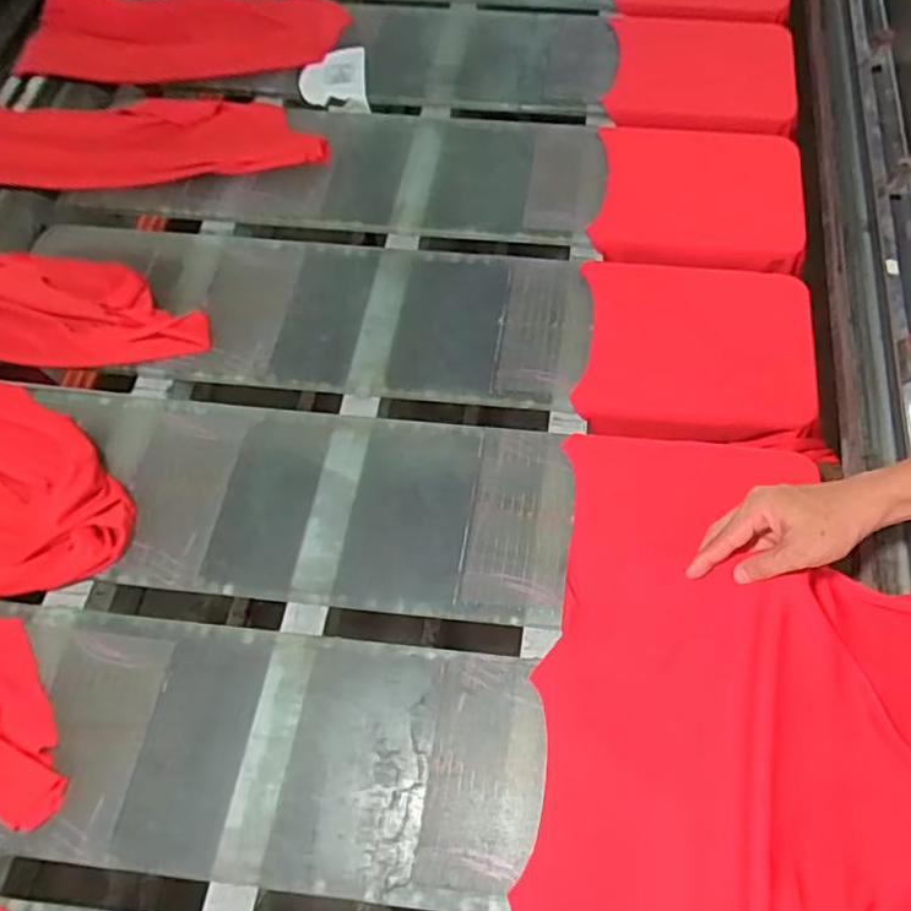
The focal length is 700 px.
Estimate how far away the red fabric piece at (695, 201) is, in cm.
85.2
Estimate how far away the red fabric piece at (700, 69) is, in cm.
93.3
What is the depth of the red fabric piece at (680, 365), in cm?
75.2
